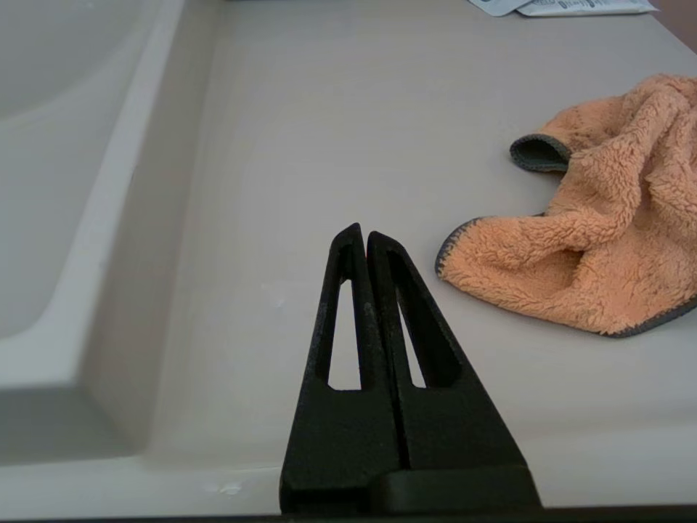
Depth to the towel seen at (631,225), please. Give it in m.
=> around 0.213 m
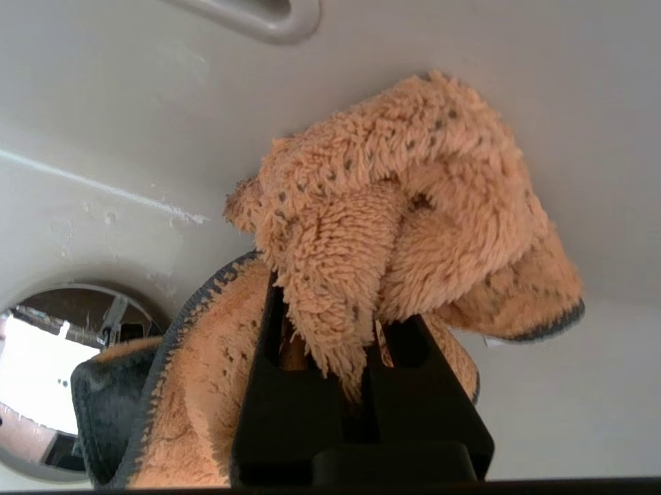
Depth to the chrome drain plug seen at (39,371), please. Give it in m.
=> around 0.155 m
